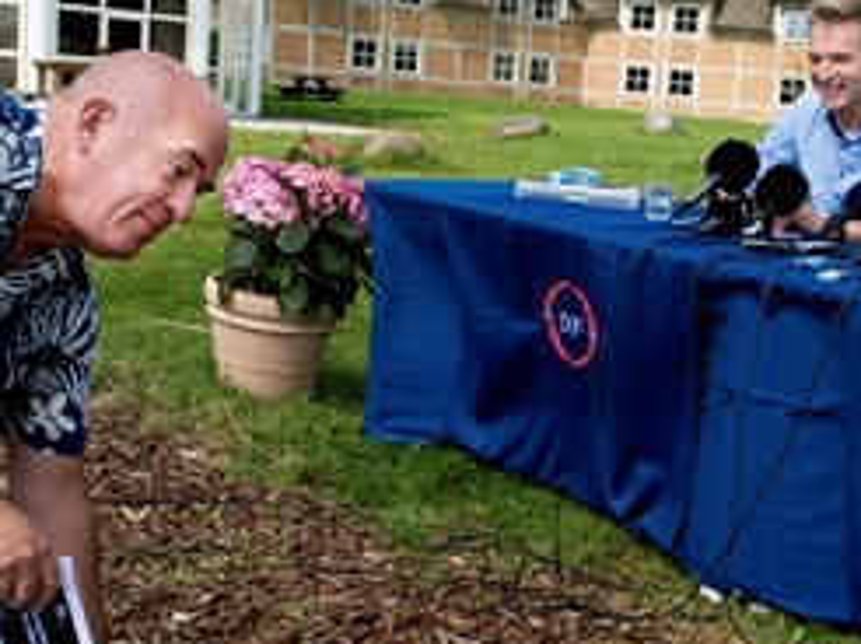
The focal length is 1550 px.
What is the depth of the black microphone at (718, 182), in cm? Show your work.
Edge pixels: (676, 211), (756, 146)
Actual size across the line of sight ≈ 31.4 cm
Apparent size = √((756 - 676)² + (211 - 146)²) = 103 px
Distance = focal length · actual size / apparent size = 1550 · 31.4 / 103 = 472.5 cm
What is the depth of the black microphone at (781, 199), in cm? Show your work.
Edge pixels: (774, 164), (774, 233)
Actual size across the line of sight ≈ 20.5 cm
Apparent size = 233 - 164 = 69 px
Distance = focal length · actual size / apparent size = 1550 · 20.5 / 69 = 460.5 cm
